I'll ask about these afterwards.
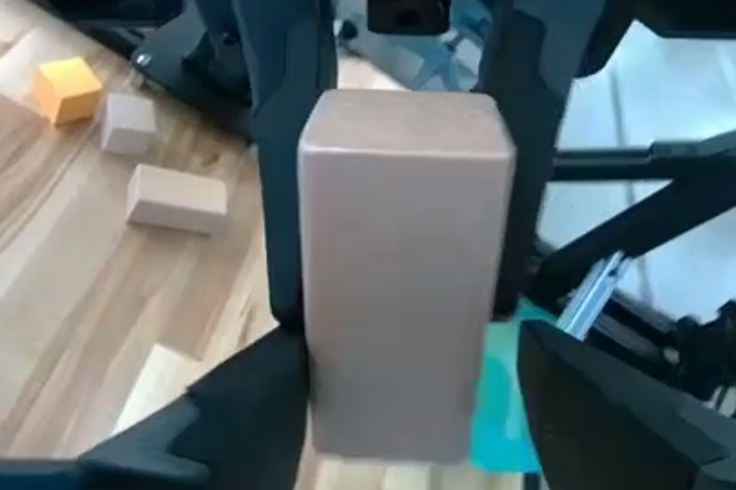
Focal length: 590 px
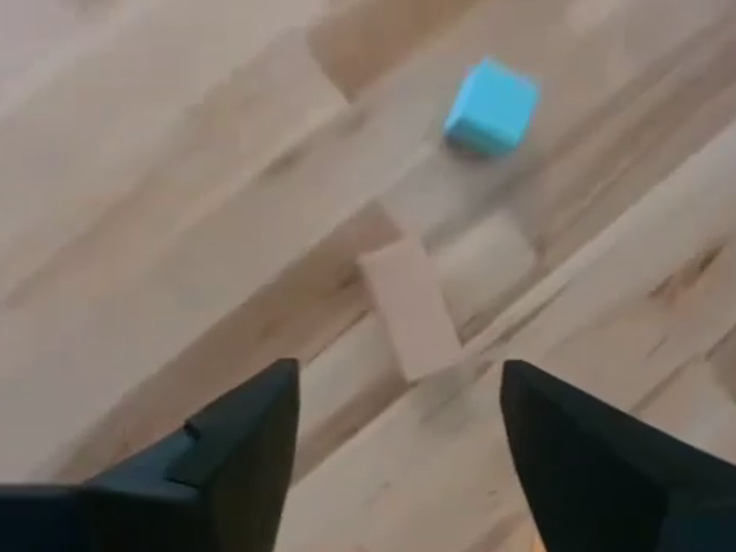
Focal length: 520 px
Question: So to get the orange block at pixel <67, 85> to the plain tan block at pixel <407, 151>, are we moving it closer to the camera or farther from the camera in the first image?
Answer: Closer

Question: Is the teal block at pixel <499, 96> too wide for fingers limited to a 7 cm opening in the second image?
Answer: No

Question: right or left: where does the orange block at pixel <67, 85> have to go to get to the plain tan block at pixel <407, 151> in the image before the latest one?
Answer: Right

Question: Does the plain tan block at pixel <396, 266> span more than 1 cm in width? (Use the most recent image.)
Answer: Yes

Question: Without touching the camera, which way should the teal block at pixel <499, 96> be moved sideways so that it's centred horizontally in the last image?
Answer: Left

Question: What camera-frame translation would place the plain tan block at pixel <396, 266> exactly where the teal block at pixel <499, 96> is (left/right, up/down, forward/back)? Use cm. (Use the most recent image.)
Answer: Right: 4.7 cm; up: 7.8 cm; back: 0.1 cm

